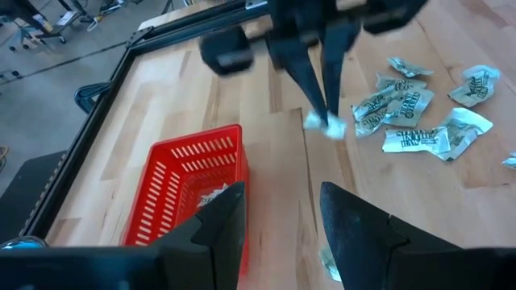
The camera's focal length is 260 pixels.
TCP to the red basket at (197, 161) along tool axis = 193mm
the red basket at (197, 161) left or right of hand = left
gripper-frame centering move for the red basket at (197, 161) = left: 86mm and down: 68mm
